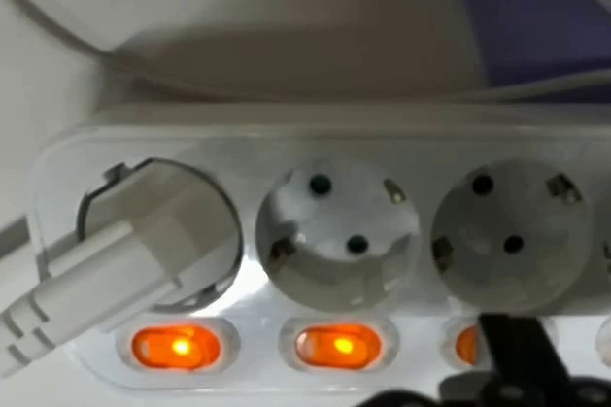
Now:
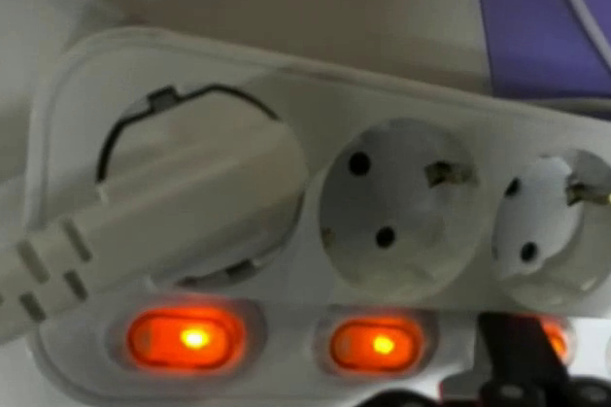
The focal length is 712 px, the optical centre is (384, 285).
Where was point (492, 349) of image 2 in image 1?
on the gripper
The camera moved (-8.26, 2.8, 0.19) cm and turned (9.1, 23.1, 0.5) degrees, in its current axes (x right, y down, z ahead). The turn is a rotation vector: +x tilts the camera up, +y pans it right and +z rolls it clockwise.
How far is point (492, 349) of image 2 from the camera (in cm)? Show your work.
Same point in image 1: it moves with the camera, so can't triangulate
Estimated depth ≈ 15.0 cm
